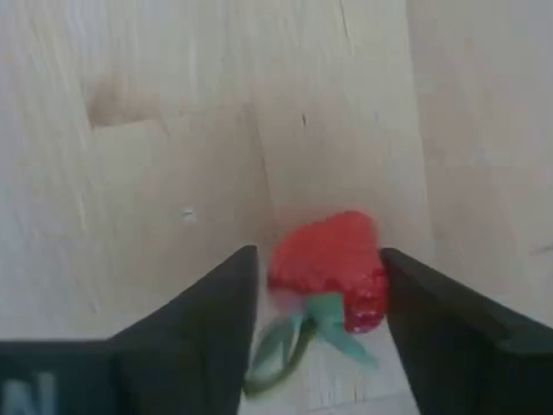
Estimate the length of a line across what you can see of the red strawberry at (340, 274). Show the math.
Actual span ~ 3.0 cm
Edge pixels: (271, 291), (383, 265)
Span in the image = sqrt((383 - 271)**2 + (291 - 265)**2) = 115 px
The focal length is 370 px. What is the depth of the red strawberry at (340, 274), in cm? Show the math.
Depth = focal length * actual span / span in the image = 370 * 3.0 / 115 = 9.7 cm
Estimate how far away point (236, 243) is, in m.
0.12
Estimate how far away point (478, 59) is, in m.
0.11
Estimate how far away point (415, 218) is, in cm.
11.9
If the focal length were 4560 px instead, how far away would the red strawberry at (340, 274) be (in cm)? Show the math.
Depth = focal length * actual span / span in the image = 4560 * 3.0 / 115 = 119.0 cm
